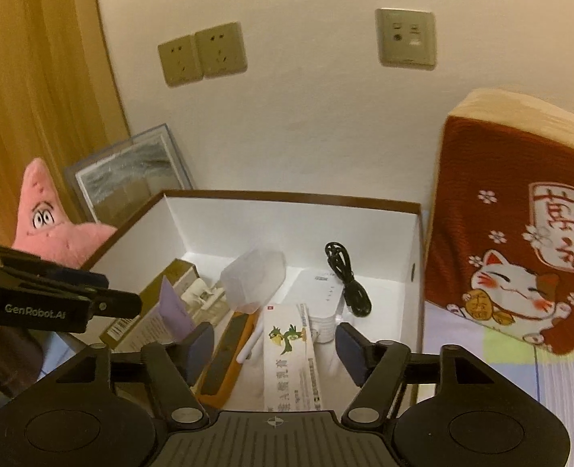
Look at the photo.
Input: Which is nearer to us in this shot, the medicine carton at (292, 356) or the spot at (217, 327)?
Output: The medicine carton at (292, 356)
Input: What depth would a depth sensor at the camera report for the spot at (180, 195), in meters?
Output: 0.398 m
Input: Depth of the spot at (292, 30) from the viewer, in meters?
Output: 0.386 m
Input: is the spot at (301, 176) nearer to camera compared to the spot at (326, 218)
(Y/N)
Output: N
